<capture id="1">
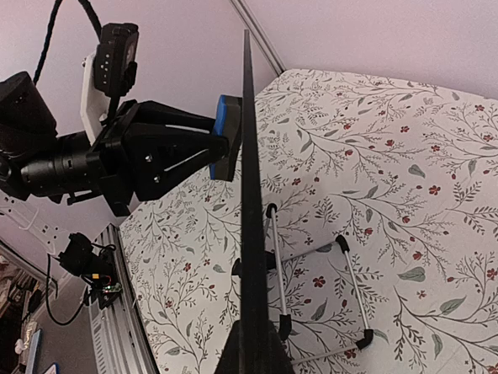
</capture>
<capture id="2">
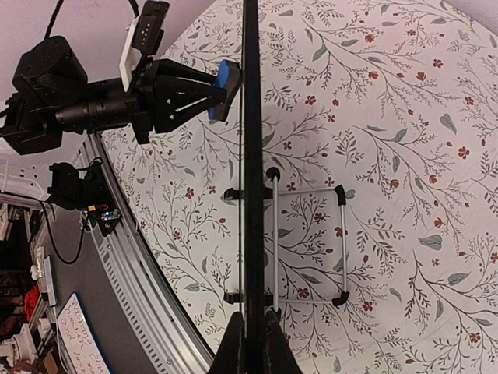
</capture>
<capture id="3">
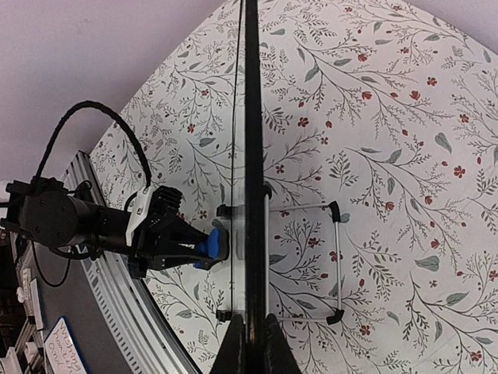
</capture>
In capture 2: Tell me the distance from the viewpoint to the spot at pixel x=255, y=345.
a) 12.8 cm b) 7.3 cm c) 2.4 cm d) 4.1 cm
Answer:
b) 7.3 cm
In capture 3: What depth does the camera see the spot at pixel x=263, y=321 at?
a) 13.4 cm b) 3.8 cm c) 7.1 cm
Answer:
c) 7.1 cm
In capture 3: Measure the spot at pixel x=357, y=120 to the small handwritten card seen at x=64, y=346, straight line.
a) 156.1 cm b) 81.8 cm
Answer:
b) 81.8 cm
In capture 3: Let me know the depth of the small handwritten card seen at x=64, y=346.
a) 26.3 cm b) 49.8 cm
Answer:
b) 49.8 cm
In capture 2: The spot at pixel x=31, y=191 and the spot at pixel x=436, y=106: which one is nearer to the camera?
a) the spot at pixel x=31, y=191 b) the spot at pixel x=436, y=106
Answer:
b) the spot at pixel x=436, y=106
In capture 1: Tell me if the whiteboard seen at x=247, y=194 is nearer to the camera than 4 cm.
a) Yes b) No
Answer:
b) No
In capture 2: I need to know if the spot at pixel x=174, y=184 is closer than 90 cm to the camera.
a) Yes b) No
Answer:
a) Yes
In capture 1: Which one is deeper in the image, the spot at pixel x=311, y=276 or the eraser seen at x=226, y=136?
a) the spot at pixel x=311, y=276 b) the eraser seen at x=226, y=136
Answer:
a) the spot at pixel x=311, y=276
